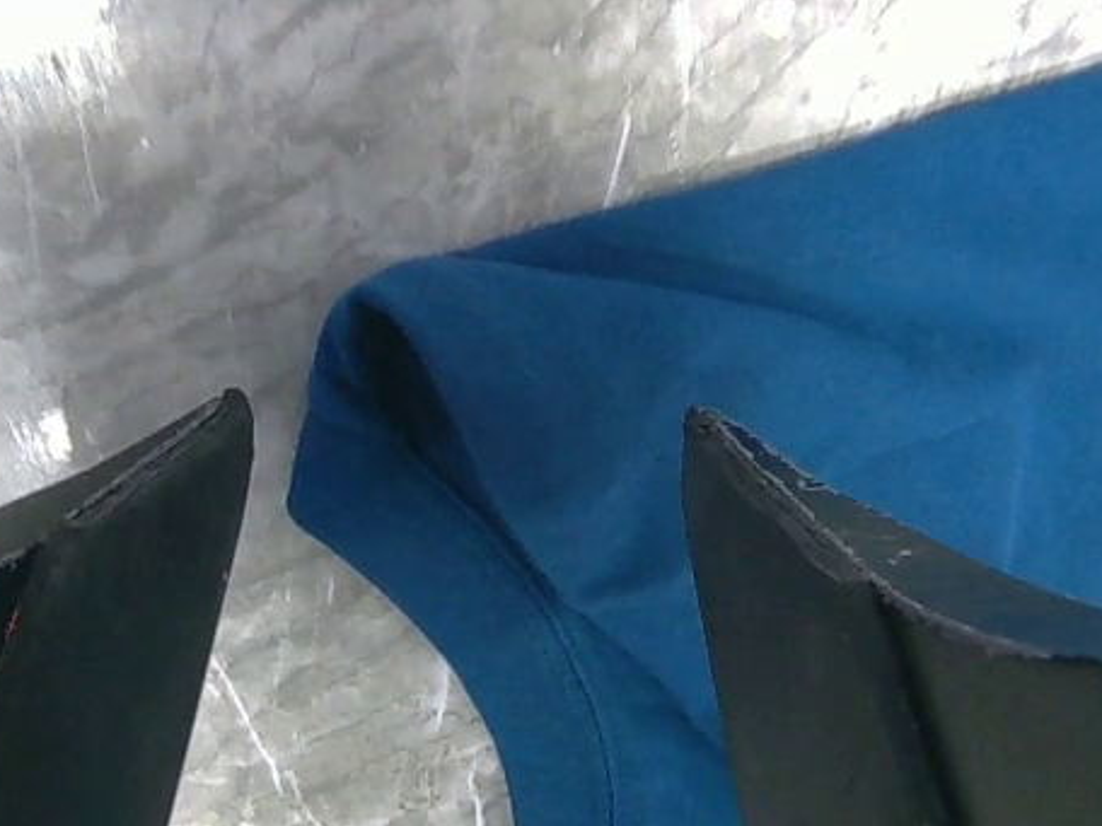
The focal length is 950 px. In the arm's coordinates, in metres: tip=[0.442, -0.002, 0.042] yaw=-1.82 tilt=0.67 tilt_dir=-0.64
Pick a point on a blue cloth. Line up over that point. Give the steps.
Blue cloth: at (996, 312)
Spot straight below the gripper: (441, 391)
Gap right in the image ≈ 0.126 m
Gap up in the image ≈ 0.003 m
Image right, in the arm's axes = (cos(yaw), sin(yaw)) = (cos(-1.82), sin(-1.82)) = (-0.247, -0.969)
Image up, in the arm's axes = (-sin(yaw), cos(yaw)) = (0.969, -0.247)
Move = gap right × image right + gap up × image up = 0.126 × (-0.247, -0.969) + 0.003 × (0.969, -0.247) = (-0.028, -0.123) m
New position = tip + move = (0.442, -0.002) + (-0.028, -0.123) = (0.414, -0.125) m
Distance to move = √((-0.028)² + (-0.123)²) = 0.126 m
Already lined up (within 0.02 m)? 0.126 ≥ 0.02, so no
